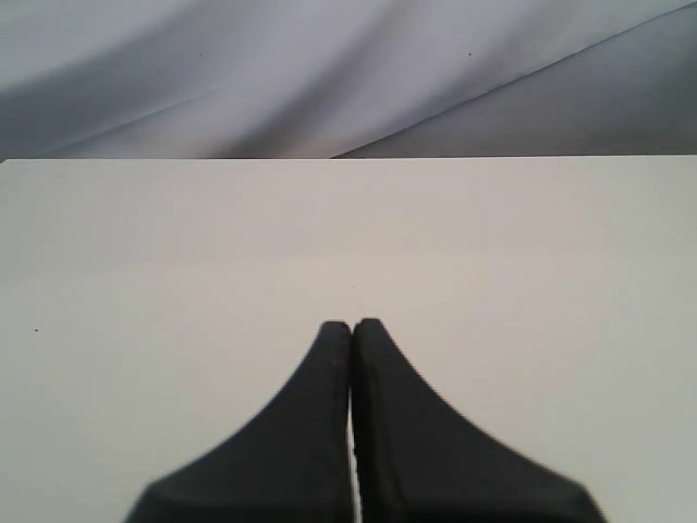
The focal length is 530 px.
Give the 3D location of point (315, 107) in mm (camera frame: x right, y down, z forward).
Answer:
(-53, -219, 904)

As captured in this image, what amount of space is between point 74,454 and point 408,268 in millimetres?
282

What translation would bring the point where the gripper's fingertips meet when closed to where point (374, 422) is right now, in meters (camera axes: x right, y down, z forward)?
(0.002, -0.006, -0.043)

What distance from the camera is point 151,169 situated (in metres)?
0.670

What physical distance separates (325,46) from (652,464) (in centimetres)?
72.8

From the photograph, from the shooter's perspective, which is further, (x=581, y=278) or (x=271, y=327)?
(x=581, y=278)

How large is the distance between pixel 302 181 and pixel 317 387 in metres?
0.555

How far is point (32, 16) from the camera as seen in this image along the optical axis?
829 mm

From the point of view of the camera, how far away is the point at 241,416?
1.105 ft

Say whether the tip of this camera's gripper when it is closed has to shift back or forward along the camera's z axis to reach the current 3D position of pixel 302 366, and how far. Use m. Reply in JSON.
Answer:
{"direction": "back", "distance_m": 0.026}

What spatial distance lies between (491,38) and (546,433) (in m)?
0.693

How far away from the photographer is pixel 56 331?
1.346ft

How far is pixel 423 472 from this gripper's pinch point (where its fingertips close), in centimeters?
6.0

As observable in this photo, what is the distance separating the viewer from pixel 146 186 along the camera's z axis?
0.626 metres

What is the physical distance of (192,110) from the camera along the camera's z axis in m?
0.902

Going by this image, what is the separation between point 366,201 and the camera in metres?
0.584

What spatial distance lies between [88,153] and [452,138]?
0.633 m

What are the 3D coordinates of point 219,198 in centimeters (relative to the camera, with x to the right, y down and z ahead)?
(-14.2, -4.3, 59.7)

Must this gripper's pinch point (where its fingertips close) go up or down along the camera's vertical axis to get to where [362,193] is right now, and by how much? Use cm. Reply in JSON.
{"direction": "up", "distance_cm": 8.1}

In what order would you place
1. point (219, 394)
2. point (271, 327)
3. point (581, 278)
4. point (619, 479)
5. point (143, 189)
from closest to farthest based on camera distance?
point (619, 479)
point (219, 394)
point (271, 327)
point (581, 278)
point (143, 189)

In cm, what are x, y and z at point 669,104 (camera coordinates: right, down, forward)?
(54.8, -22.7, 92.1)

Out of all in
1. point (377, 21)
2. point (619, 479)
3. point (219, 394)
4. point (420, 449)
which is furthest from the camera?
point (377, 21)

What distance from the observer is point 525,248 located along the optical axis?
494 mm

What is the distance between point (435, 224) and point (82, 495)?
36.9 centimetres

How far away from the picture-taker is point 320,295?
44.0cm

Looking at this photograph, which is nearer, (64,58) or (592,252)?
(592,252)

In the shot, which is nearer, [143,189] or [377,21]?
[143,189]
